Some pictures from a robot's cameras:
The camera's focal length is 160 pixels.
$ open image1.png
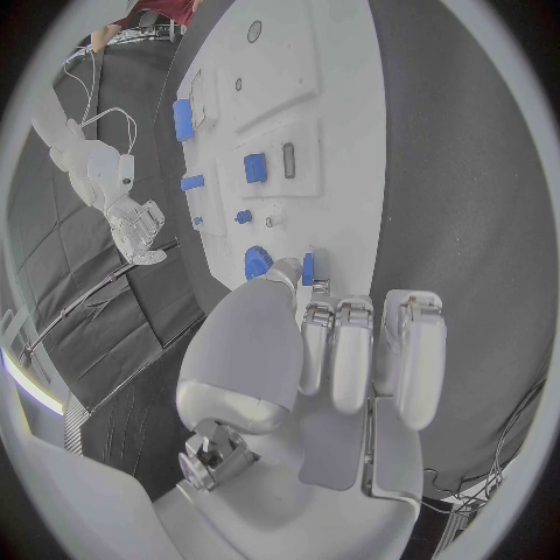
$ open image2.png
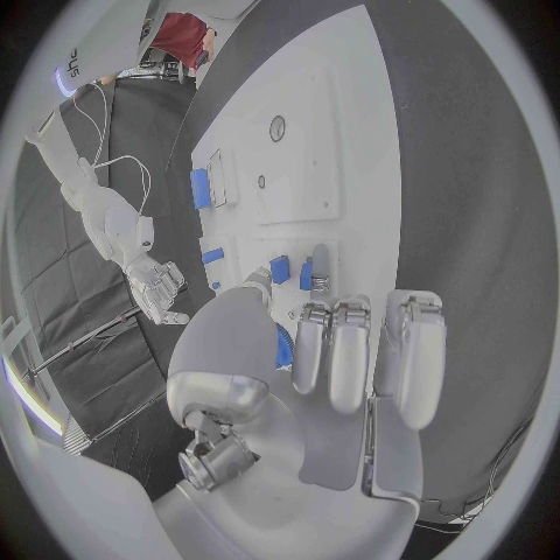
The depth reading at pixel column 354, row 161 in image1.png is 94 millimeters.
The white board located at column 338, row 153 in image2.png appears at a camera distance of 109 millimeters.
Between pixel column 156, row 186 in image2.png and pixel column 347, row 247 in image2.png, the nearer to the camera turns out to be pixel column 347, row 247 in image2.png.
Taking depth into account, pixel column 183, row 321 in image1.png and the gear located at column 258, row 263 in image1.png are 1257 millimeters apart.
